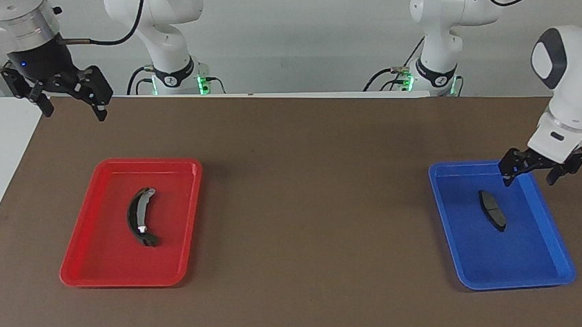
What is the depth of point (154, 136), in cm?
114.6
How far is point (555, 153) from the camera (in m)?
0.703
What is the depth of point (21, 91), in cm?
66.5
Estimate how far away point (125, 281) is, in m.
0.887
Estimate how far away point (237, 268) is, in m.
0.931
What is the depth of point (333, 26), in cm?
177.7
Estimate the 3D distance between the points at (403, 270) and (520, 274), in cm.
25.8
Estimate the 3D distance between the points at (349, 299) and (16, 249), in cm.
74.7
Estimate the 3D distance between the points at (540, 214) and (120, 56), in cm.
172.2
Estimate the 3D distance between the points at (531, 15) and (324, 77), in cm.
91.2
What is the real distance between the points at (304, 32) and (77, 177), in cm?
110.8
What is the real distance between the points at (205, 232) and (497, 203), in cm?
70.0
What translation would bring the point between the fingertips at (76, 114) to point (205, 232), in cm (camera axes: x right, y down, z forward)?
15.5, 23.5, 26.5
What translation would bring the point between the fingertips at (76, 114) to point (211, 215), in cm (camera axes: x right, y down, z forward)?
16.3, 19.7, 29.4
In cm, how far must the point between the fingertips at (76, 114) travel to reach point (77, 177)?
40.4
